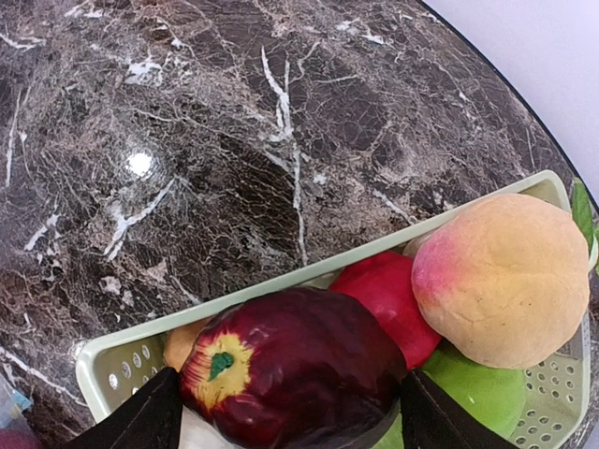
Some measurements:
From the look of it, point [526, 173] is 25.5 cm from the camera.
The real-world distance between point [140, 136] and point [380, 275] is approximately 18.0 cm.
Point [242, 227] lies at a distance from point [265, 314] of about 12.4 cm.
Of point [380, 275] and point [265, 314], the one sitting further away is point [380, 275].
The distance between the lens and point [140, 136] is 20.3 cm.
